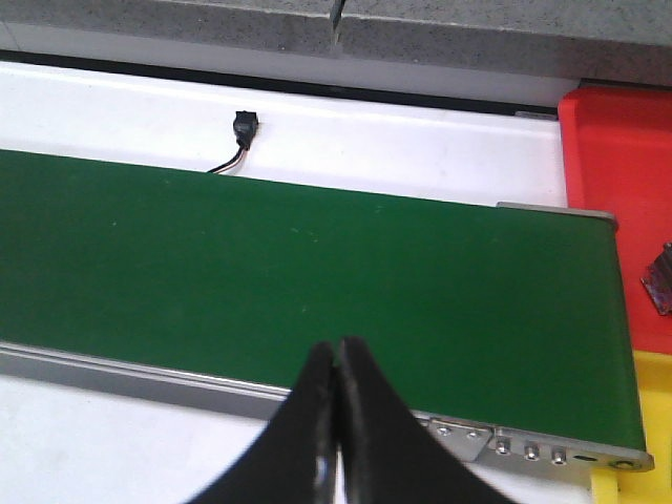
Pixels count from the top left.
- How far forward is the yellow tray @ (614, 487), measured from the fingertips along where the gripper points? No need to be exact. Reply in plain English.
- In the pointing direction, the distance still to close between the jaws and the yellow tray is 13 cm.
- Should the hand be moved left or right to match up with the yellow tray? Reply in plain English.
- Measured against the claw, the yellow tray lies right.
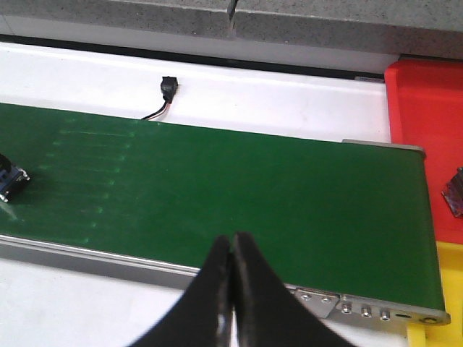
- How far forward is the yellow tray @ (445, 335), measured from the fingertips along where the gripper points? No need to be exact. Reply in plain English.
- In the pointing direction, the distance still to close between the jaws and the yellow tray is 15 cm.
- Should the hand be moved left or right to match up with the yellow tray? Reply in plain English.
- Measured against the claw, the yellow tray lies right.
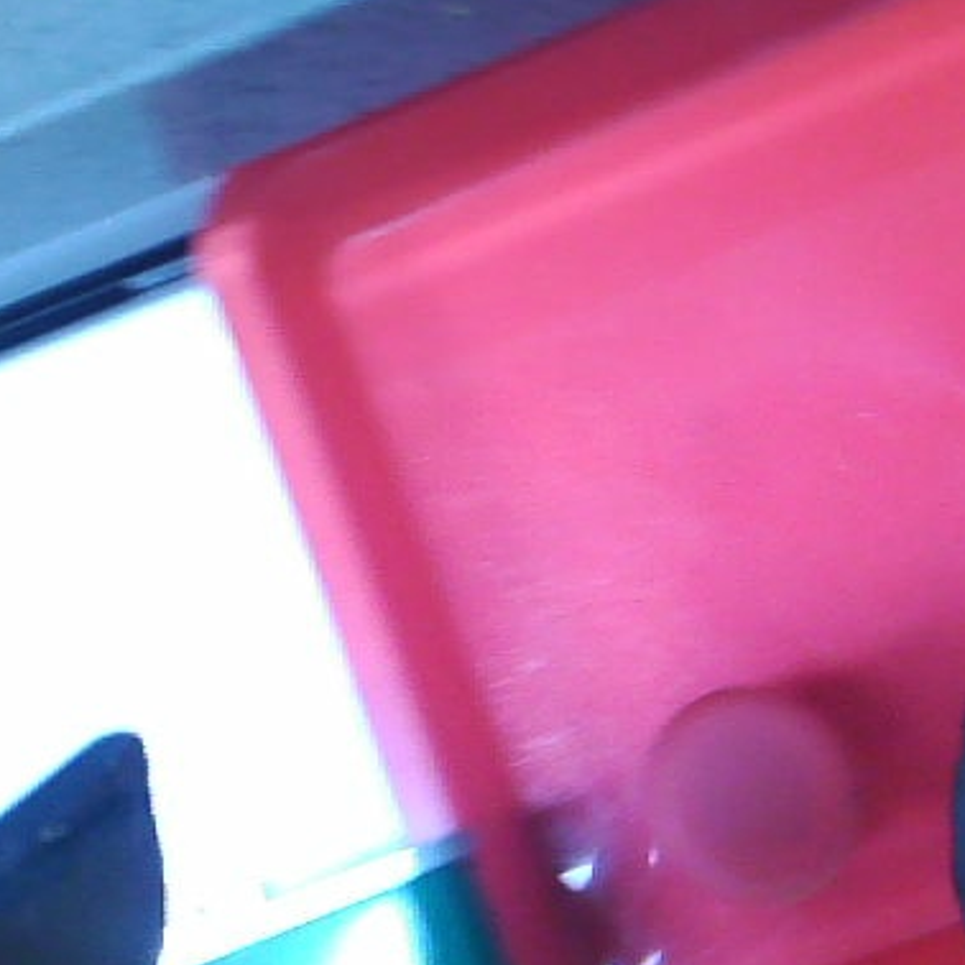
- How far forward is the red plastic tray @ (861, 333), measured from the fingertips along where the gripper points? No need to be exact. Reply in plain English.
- In the pointing direction, the distance still to close between the jaws and the red plastic tray is 21 cm.
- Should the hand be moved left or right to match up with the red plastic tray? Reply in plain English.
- Measured against the claw, the red plastic tray lies right.
